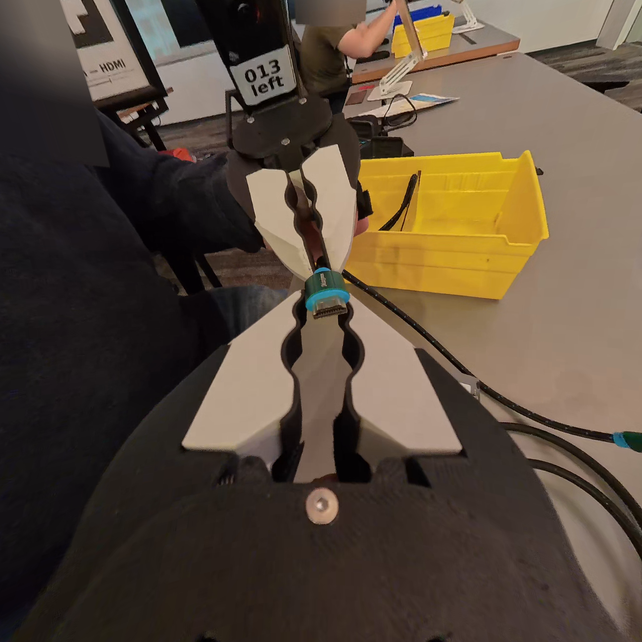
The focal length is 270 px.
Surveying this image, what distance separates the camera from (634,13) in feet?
9.721

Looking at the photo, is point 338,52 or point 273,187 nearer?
point 273,187

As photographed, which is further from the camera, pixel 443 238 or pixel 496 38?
pixel 496 38

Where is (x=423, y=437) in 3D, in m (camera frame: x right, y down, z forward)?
(0.025, 0.029, 0.066)

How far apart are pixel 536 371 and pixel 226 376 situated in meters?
0.327

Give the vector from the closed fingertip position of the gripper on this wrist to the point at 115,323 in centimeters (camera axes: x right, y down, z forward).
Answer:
(-19.0, 1.7, 9.6)

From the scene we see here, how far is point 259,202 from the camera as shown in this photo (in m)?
0.168

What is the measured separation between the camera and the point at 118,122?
1.930 feet

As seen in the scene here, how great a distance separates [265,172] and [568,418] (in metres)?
0.335

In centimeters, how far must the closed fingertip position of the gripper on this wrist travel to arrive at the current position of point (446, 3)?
492.3

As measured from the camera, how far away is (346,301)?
12.0 centimetres

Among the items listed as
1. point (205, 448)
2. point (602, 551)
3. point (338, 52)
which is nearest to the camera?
point (205, 448)

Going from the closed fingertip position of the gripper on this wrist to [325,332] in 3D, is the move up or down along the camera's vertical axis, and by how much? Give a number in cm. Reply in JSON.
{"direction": "down", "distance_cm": 3.0}

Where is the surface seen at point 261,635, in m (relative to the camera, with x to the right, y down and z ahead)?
(-0.008, 0.043, 0.036)

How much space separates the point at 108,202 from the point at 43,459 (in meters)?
0.238

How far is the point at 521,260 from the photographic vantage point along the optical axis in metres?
0.292

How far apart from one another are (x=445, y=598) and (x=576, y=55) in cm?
536.1

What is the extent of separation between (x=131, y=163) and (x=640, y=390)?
59.6 cm

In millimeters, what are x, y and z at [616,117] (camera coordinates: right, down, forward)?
(684, -470, 623)

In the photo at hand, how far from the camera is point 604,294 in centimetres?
32.8

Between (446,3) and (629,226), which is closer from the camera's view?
(629,226)

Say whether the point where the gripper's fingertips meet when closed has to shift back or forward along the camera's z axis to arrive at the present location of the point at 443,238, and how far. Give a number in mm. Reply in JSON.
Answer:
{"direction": "forward", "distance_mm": 147}

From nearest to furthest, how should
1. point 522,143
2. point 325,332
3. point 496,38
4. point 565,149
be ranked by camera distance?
point 325,332, point 565,149, point 522,143, point 496,38

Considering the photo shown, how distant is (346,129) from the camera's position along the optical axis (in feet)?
0.583

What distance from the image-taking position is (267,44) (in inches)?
6.27

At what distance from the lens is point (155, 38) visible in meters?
3.606

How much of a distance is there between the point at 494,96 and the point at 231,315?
108.2 cm
